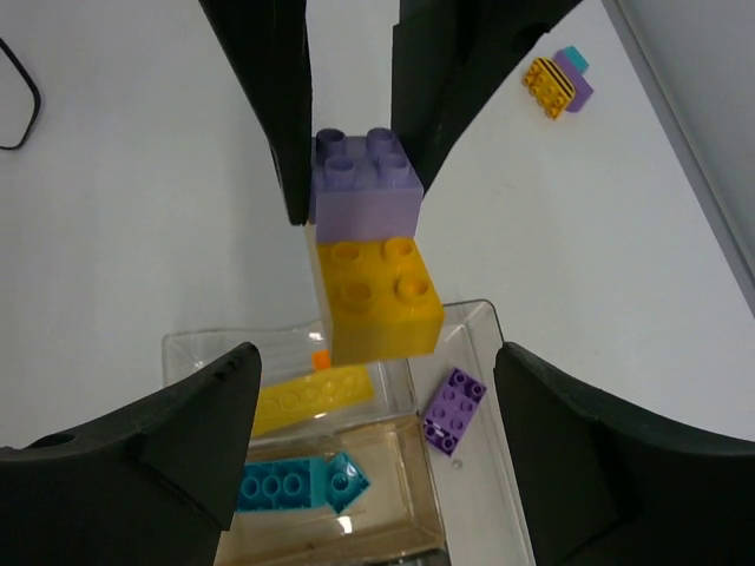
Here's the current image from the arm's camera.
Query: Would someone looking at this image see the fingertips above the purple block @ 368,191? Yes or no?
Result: No
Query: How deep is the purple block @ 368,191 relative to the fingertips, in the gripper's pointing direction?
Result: 3.0cm
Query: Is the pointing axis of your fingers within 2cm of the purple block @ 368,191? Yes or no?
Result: No
